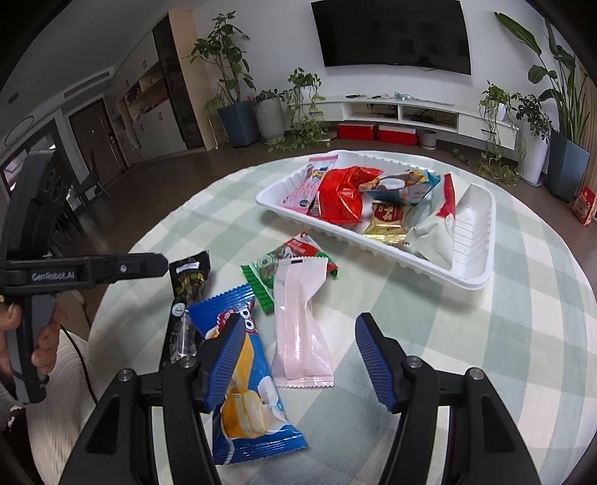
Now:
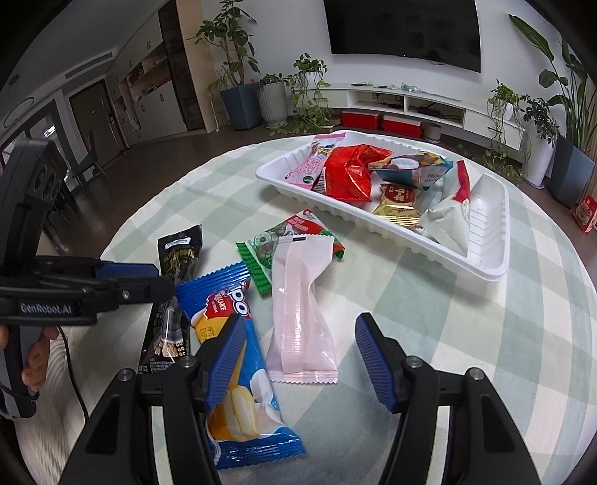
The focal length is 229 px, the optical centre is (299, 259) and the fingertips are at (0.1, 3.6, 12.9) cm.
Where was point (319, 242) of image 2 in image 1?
[314, 263]
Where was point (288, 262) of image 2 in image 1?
[288, 282]
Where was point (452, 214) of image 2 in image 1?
[436, 230]
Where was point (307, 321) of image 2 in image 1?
[306, 333]
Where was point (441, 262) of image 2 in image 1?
[428, 274]
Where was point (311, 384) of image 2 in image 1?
[310, 387]
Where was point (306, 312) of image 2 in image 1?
[304, 326]
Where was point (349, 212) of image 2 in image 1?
[341, 234]
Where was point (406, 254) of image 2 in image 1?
[396, 269]
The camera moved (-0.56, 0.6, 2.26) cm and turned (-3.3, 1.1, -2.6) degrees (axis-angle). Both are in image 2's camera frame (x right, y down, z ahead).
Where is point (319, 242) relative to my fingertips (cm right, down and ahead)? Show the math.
In image 1: (314, 263)
Lens distortion: small
Corrected for the turn = (314, 263) rotated by (3.3, -1.1, 2.6) degrees = (310, 250)
Shift in x = 310 - 319 = -9 px, too small to triangulate
Depth by eye ≈ 17.1 cm
Right of the camera = (x - centre x) × depth / focal length = (319 - 299) × 17.1 / 229 = 1.5 cm
Down from the camera = (y - centre y) × depth / focal length = (242 - 259) × 17.1 / 229 = -1.3 cm
From the fingertips = (right, down, depth) - fingertips = (1.5, -1.3, 17.1) - (0.1, 3.6, 12.9) = (1.4, -4.9, 4.2) cm
Would closing now pinch that exact spot? no
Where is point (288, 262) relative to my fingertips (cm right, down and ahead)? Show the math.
In image 1: (288, 282)
Lens distortion: small
Corrected for the turn = (288, 282) rotated by (3.3, -1.1, 2.6) degrees = (283, 268)
Shift in y = 268 - 262 = 6 px, too small to triangulate
Depth by eye ≈ 16.3 cm
Right of the camera = (x - centre x) × depth / focal length = (288 - 299) × 16.3 / 229 = -0.8 cm
Down from the camera = (y - centre y) × depth / focal length = (262 - 259) × 16.3 / 229 = 0.2 cm
From the fingertips = (right, down, depth) - fingertips = (-0.8, 0.2, 16.3) - (0.1, 3.6, 12.9) = (-0.9, -3.4, 3.4) cm
Would closing now pinch that exact spot? no
